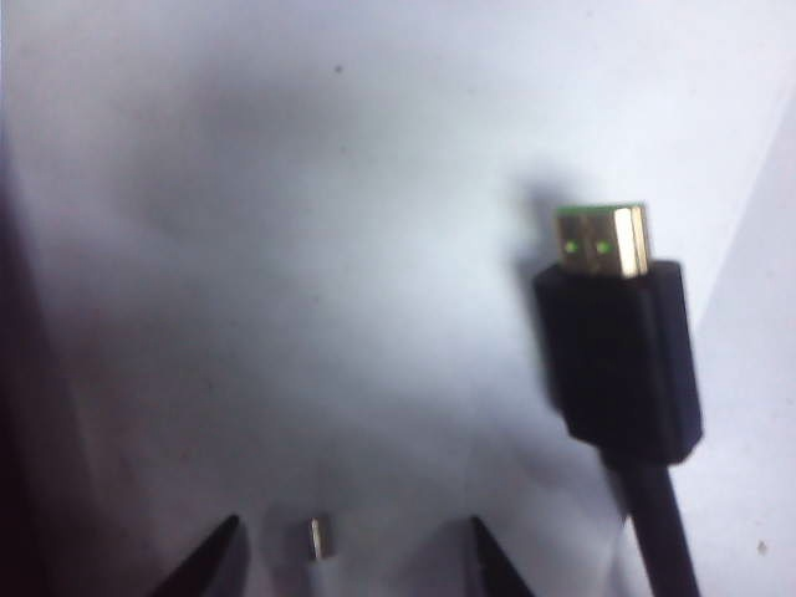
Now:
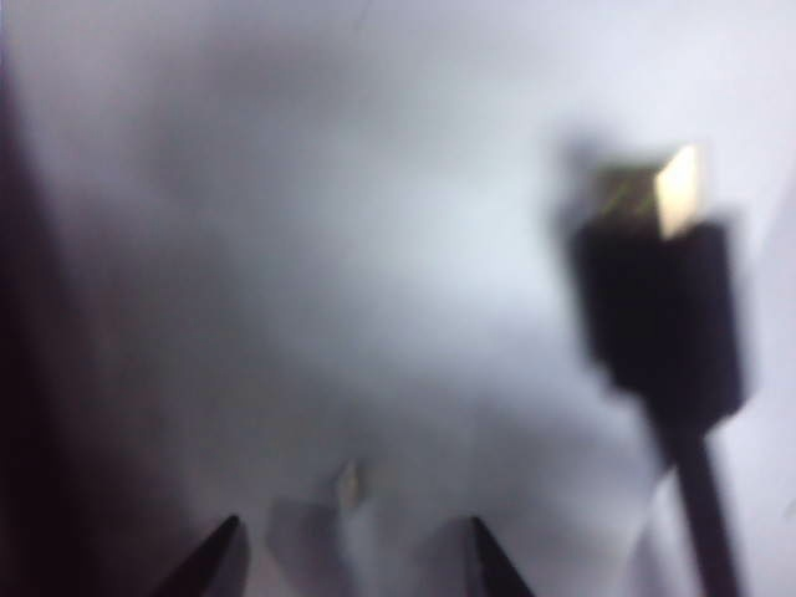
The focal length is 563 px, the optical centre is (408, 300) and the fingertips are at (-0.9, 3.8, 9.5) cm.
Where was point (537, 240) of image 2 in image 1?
[504, 281]
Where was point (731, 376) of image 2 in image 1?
[678, 424]
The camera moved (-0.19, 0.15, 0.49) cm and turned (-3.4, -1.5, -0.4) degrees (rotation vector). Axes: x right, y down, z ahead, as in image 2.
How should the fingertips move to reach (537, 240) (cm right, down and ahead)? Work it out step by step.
Match in image 1: (504, 281)
Lens distortion: small
Corrected for the turn = (504, 281) rotated by (3.4, 1.5, 0.4) degrees = (520, 248)
Parallax in x = 520 - 537 = -17 px
Pixels from centre = 520 - 408 = 112 px
Depth = (focal length * move right - pixels from centre * move ahead) / parallax = (563 * (-0.19) - 112 * 0.49) / (-17) = (-106.97 - 54.88) / (-17) = -161.85 / (-17) = 9.5 cm
Right of the camera = (x - centre x) * depth / focal length = (537 - 408) * 9.5 / 563 = 2.2 cm
Down from the camera = (y - centre y) * depth / focal length = (240 - 300) * 9.5 / 563 = -1.0 cm
From the fingertips = (right, down, depth) - fingertips = (2.2, -1.0, 9.5) - (-0.9, 3.8, 9.5) = (3.1, -4.8, 0.0) cm
Is that point where the fingertips would close? no
